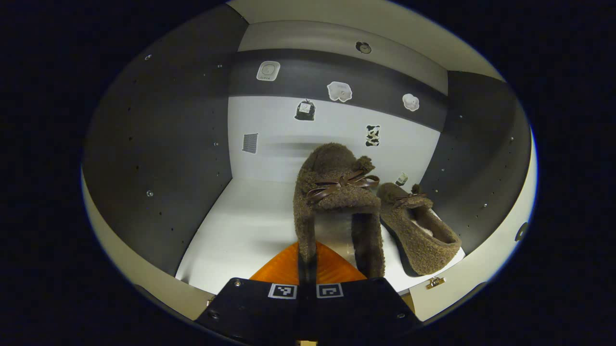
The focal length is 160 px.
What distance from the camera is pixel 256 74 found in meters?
0.208

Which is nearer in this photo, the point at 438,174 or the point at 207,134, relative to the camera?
the point at 207,134

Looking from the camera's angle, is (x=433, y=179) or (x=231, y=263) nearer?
(x=231, y=263)

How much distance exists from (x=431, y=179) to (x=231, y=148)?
1.576 feet

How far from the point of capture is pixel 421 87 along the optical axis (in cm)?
21.8

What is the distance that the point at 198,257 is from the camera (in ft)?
0.453

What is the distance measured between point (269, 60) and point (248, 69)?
4.2 centimetres

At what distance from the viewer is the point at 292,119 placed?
0.262 m

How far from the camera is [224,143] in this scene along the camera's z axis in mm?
261

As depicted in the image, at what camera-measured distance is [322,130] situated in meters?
0.276

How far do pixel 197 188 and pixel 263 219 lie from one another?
4.63 inches

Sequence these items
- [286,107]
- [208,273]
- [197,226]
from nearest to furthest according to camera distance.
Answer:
[208,273] → [197,226] → [286,107]

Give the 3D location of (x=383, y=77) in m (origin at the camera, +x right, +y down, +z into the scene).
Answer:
(0.149, -0.214, 0.217)

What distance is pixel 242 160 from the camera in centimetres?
29.9

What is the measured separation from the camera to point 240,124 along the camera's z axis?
258 mm

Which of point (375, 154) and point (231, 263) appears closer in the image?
point (231, 263)

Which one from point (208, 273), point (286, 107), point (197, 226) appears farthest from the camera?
point (286, 107)

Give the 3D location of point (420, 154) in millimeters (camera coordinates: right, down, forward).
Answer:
(289, -55, 312)

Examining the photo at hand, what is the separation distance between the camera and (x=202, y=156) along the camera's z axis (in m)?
0.190

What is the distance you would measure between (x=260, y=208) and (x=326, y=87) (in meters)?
0.269

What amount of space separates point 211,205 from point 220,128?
15.6 centimetres

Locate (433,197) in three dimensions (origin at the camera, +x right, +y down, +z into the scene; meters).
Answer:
(0.318, 0.069, 0.287)

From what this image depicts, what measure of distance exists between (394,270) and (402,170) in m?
0.271
